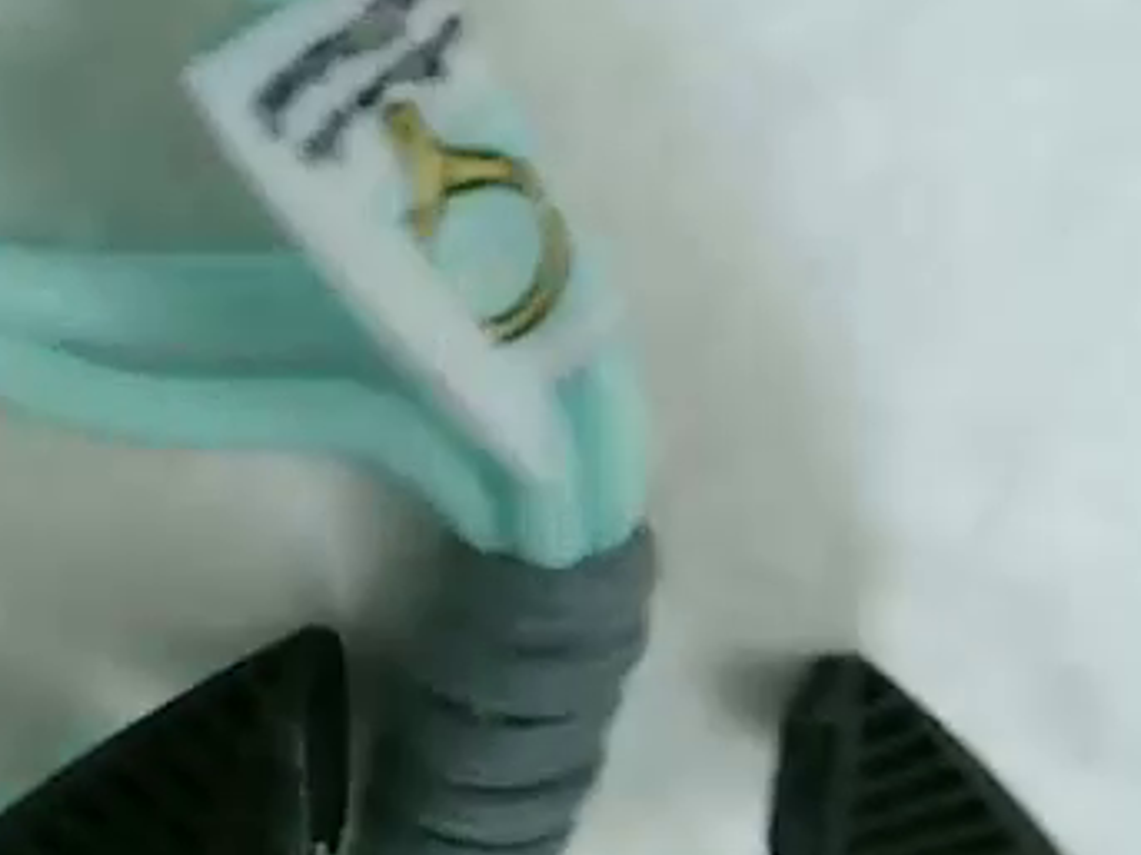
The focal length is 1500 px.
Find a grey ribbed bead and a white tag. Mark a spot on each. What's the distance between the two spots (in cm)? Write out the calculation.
Grey ribbed bead: at (497, 716), depth ≈ 12.6 cm
White tag: at (397, 151), depth ≈ 10.0 cm
Difference in the image plane ≈ 4.3 cm
Depth difference = 12.6 - 10.0 = 2.6 cm
Distance = √(difference in the image plane² + depth difference²) = √(4.3² + 2.6²) = 5.0 cm
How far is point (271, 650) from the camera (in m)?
0.127
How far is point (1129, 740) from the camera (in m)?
0.141
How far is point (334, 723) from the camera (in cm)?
13.2
